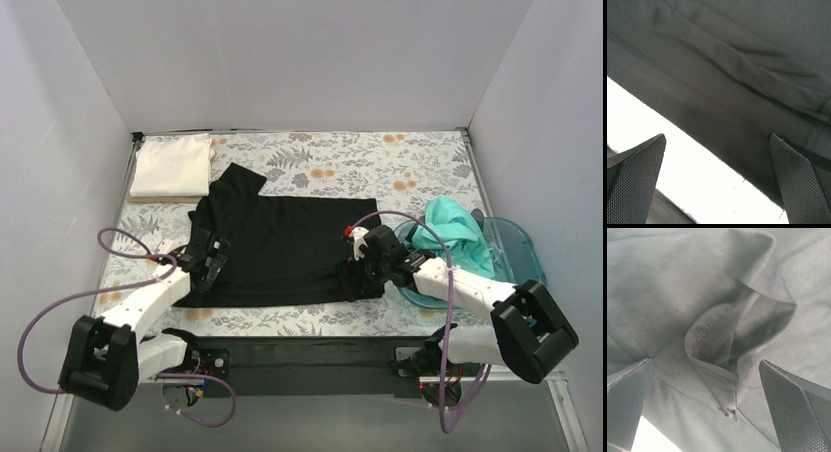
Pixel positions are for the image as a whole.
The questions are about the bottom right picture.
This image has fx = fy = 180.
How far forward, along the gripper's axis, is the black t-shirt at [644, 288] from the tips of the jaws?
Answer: 3.1 cm
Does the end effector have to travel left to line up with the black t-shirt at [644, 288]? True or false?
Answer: True
